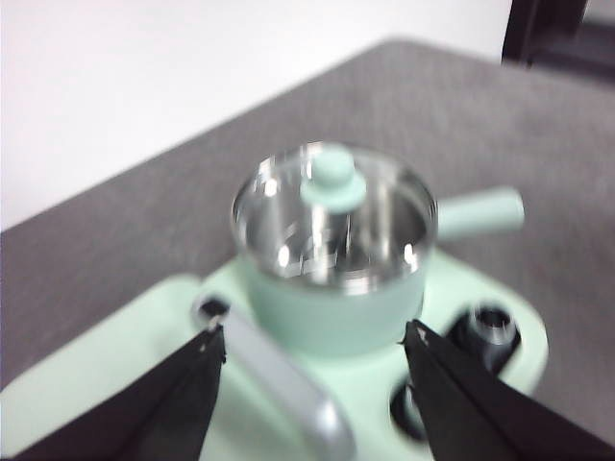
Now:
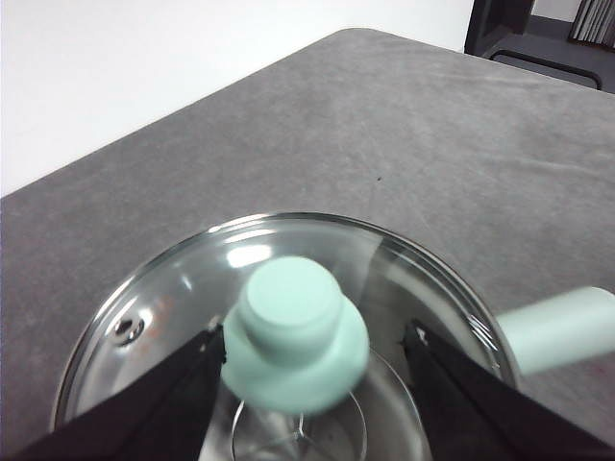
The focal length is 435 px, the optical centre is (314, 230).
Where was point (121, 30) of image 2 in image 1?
[222, 47]
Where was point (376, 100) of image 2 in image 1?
[407, 96]
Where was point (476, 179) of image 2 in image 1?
[476, 152]
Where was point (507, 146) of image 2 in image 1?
[506, 129]
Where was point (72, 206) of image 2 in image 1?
[189, 167]
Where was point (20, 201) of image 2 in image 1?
[154, 164]
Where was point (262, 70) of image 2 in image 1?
[319, 75]
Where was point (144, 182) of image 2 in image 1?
[235, 153]
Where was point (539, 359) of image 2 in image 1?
[467, 222]
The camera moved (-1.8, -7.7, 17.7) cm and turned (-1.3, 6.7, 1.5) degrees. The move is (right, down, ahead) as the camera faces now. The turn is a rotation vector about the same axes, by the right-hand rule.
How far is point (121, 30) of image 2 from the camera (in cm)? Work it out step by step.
Match in image 1: (222, 47)
Lens distortion: small
Corrected for the turn = (222, 47) rotated by (1.3, -6.7, -1.5) degrees = (161, 32)
Shift in x = 161 − 121 = 40 px
Pixels from centre = 161 − 314 = -153 px
Depth = (focal length × move right − pixels from centre × move ahead) ÷ shift = (435 × (-1.8) − (-153) × 17.7) ÷ 40 = (-783 − (-2708.1)) ÷ 40 = 1925.1 ÷ 40 = 48.1 cm
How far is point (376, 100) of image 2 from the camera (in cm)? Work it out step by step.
Match in image 1: (407, 96)
Lens distortion: small
Corrected for the turn = (407, 96) rotated by (1.3, -6.7, -1.5) degrees = (352, 86)
Shift in x = 352 − 376 = -24 px
Pixels from centre = 352 − 314 = 38 px
Depth = (focal length × move right − pixels from centre × move ahead) ÷ shift = (435 × (-1.8) − 38 × 17.7) ÷ (-24) = (-783 − 672.6) ÷ (-24) = -1455.6 ÷ (-24) = 60.6 cm
